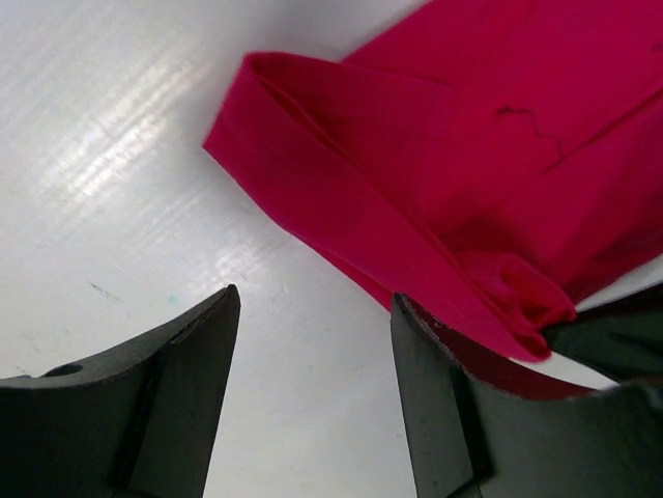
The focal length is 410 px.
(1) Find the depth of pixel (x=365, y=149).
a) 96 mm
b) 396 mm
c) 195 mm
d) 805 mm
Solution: c)
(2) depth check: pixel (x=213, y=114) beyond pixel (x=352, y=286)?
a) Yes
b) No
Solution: b)
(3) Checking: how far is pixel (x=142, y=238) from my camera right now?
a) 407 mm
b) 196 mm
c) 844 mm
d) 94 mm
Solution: b)
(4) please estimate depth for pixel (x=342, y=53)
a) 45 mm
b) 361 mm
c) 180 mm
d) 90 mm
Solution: c)
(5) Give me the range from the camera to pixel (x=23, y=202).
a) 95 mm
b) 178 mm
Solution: b)
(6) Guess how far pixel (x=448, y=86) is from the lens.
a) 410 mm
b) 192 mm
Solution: b)
